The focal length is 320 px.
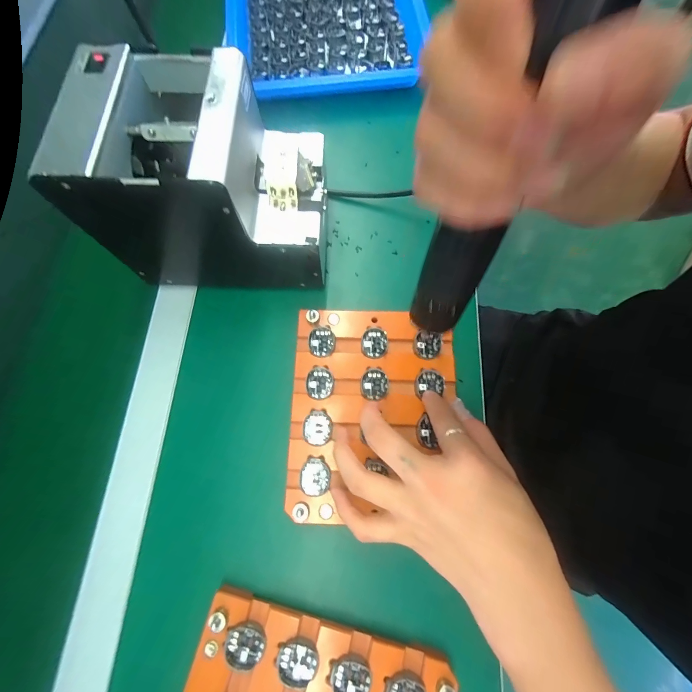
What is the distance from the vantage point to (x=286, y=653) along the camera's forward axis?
0.233 m

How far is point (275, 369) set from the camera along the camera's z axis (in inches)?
19.30

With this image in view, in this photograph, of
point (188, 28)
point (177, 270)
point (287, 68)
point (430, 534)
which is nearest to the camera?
point (430, 534)

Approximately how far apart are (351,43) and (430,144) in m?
0.453

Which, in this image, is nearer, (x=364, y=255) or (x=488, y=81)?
(x=488, y=81)

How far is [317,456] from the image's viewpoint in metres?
0.274

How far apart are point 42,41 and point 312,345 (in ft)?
2.458

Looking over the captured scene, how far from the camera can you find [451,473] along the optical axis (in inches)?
7.81

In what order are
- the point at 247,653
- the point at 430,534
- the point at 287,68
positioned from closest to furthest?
the point at 430,534, the point at 247,653, the point at 287,68

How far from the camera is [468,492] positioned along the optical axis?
0.192 m

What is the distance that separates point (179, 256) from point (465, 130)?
0.253 m

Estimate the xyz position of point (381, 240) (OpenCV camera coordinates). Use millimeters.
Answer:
(39, -117, 354)

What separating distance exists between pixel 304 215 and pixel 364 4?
0.422 metres

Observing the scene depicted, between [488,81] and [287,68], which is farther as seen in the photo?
[287,68]

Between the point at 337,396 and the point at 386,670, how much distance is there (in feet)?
0.664

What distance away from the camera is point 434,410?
0.828ft

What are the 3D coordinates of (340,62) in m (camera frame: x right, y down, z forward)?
(-0.008, -0.382, 0.427)

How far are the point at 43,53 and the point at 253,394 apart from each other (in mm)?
698

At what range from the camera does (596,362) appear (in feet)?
1.096

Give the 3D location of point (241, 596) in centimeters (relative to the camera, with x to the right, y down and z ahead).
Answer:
(-8.1, 19.5, 24.8)

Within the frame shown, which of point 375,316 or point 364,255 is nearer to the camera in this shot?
point 375,316

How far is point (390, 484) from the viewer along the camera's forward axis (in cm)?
21.3

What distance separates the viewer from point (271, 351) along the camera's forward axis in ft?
1.594
